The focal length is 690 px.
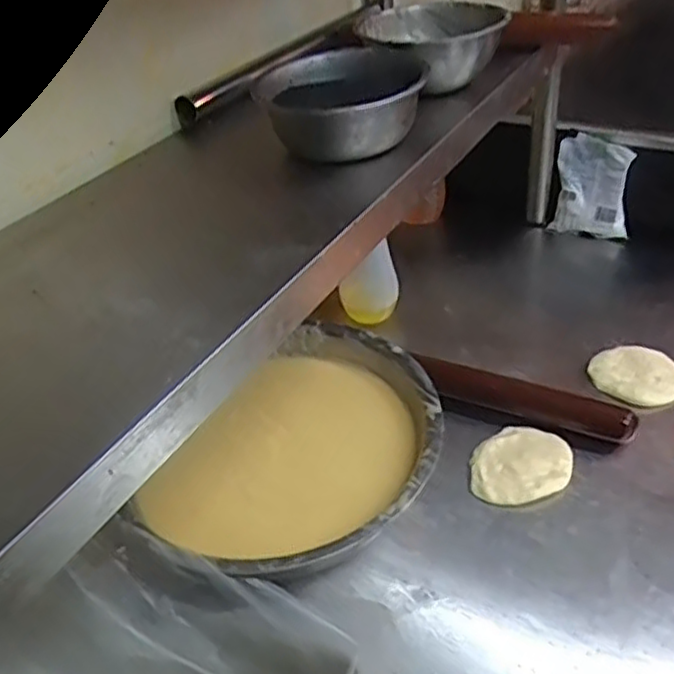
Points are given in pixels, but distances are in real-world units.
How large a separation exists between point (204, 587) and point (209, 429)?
20.5 cm

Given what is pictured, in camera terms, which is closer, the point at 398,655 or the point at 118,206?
the point at 398,655

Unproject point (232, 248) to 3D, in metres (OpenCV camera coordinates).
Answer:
(-0.088, -0.074, 0.579)

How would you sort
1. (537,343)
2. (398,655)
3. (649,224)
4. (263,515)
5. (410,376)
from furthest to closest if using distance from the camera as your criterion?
(649,224), (537,343), (410,376), (263,515), (398,655)

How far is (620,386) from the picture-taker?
30.68 inches

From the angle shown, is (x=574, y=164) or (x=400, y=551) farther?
(x=574, y=164)

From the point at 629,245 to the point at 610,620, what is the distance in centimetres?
65.1

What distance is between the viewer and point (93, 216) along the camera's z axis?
2.044 feet

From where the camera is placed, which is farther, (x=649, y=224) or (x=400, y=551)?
(x=649, y=224)

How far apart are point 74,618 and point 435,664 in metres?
0.286

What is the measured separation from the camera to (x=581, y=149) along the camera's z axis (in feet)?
3.355

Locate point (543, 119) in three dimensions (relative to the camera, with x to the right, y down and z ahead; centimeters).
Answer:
(30.5, -32.1, 101.7)

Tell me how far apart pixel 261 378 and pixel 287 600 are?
0.304 metres

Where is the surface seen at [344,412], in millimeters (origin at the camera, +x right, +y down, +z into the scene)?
(8, 79, 717)

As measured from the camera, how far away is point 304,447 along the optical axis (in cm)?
69.1

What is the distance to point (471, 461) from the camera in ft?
2.362

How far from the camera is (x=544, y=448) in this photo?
722 mm

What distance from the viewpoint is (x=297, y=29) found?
3.203 feet

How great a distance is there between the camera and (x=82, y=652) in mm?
513

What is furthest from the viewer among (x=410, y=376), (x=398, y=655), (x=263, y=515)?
(x=410, y=376)

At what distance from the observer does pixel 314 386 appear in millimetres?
757

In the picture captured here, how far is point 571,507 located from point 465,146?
0.620 meters

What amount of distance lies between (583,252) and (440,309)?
30.2 cm
